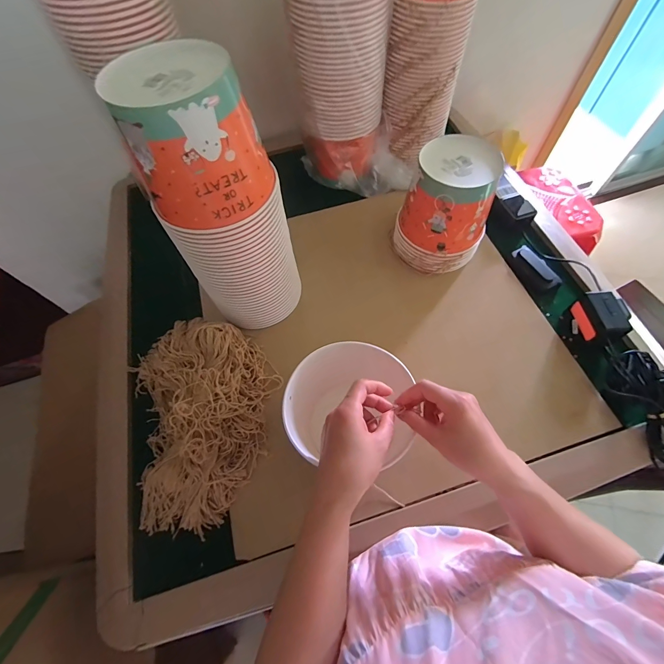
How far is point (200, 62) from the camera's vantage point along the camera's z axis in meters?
0.329

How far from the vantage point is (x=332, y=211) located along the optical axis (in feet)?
2.809

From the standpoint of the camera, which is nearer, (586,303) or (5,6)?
(586,303)

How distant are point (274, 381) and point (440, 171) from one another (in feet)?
1.403

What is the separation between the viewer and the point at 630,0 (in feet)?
2.915

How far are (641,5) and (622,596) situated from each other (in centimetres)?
258.8

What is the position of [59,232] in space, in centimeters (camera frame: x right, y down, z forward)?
(-87.1, -31.9, 104.3)

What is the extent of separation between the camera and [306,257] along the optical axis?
897mm

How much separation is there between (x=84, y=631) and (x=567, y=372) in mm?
850

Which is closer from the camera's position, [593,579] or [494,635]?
[494,635]

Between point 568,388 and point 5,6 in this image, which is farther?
point 5,6

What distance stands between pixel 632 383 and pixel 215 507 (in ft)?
2.116

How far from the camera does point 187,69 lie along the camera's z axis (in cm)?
32.9

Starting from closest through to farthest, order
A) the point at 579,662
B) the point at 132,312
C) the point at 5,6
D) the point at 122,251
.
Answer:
the point at 579,662
the point at 132,312
the point at 122,251
the point at 5,6

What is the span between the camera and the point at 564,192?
3.040 feet

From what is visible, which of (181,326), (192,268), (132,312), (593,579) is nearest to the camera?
(593,579)

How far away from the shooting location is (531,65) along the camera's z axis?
988 millimetres

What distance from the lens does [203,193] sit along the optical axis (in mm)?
354

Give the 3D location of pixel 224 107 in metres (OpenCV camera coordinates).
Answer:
(-0.108, -0.226, 0.325)

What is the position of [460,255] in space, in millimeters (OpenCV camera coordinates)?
(233, -141, 586)

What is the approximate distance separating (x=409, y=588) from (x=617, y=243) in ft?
7.554

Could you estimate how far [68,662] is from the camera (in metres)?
0.460

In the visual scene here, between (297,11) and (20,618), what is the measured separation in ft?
2.982
